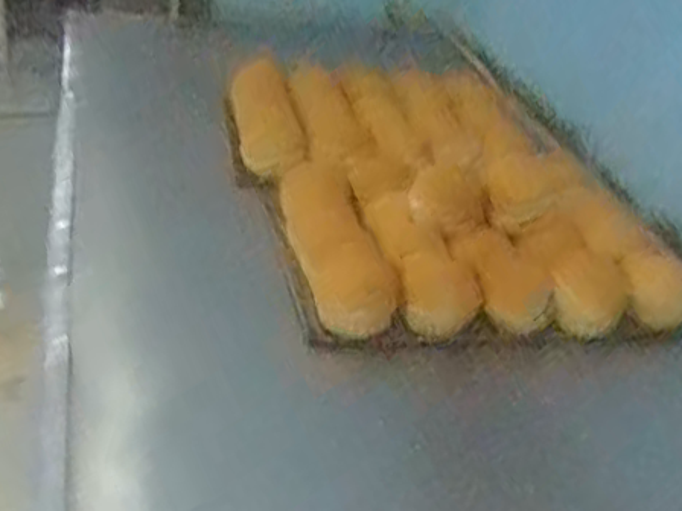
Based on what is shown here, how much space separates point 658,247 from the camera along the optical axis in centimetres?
119.3

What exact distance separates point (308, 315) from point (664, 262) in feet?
1.464

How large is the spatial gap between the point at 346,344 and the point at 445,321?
0.113 m

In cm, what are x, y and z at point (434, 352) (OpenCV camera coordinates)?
(10.1, 10.4, 104.6)

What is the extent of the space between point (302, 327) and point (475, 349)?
0.625 ft

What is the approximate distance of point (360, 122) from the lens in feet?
4.559

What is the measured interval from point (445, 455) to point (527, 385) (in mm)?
125

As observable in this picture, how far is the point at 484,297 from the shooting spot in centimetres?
108.0

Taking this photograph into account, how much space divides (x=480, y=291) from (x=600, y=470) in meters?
0.228

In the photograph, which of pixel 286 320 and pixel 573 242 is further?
pixel 573 242

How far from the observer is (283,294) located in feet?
3.497

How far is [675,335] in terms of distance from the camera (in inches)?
43.68

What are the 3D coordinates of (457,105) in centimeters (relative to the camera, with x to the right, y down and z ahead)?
(19.1, -24.6, 159.4)

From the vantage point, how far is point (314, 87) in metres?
1.530

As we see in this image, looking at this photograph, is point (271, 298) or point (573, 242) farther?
point (573, 242)

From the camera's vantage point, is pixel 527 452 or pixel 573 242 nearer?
pixel 527 452

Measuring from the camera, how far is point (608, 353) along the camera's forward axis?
1.093 m

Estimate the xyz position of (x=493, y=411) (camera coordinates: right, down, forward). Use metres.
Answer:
(0.162, 0.165, 1.030)

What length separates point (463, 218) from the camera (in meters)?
1.173

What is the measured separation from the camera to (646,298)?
3.708ft

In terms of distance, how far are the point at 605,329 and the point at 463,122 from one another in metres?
0.511
